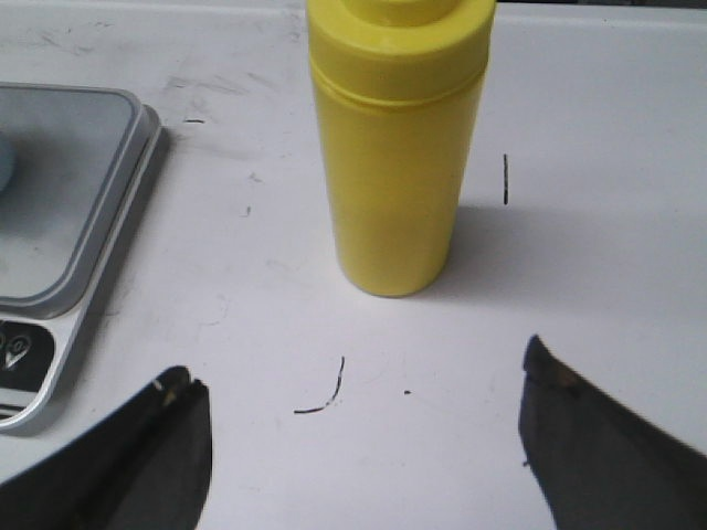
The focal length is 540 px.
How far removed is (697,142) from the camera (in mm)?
338

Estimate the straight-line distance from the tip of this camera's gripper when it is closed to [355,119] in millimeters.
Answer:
101

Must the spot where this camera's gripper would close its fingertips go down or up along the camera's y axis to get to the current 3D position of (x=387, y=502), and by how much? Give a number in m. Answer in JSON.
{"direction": "down", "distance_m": 0.080}

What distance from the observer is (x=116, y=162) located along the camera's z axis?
30.7 cm

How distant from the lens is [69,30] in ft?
1.388

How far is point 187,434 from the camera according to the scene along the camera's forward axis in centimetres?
10.3

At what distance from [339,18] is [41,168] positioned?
221 mm

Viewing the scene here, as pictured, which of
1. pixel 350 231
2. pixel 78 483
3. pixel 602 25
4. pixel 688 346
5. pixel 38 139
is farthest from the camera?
pixel 602 25

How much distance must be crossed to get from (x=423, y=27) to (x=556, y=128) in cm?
21.8

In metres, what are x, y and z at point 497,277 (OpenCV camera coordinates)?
(0.081, 0.014, 0.299)

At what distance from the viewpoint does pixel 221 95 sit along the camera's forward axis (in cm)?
38.0

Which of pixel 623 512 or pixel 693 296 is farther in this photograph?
pixel 693 296

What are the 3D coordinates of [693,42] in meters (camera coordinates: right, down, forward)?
(0.239, -0.146, 0.382)

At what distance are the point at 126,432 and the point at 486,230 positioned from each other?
0.260m

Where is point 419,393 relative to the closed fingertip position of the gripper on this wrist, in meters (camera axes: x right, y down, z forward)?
(0.031, 0.038, 0.153)

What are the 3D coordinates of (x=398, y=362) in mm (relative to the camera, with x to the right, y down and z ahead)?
(25, 57, 278)

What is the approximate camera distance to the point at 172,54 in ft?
1.324

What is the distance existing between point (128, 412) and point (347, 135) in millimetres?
127

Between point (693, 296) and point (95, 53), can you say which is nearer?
point (693, 296)

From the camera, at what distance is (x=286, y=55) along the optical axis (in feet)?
1.303

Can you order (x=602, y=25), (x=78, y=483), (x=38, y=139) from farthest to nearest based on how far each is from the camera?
(x=602, y=25), (x=38, y=139), (x=78, y=483)

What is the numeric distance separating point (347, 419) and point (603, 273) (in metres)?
0.159

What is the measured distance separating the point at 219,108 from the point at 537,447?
327mm

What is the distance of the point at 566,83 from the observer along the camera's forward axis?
1.209 ft

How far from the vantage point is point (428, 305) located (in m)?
0.293

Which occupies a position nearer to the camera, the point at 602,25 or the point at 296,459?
the point at 296,459

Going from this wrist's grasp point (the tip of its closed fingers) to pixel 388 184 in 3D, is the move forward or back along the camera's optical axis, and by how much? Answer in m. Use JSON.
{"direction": "forward", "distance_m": 0.092}
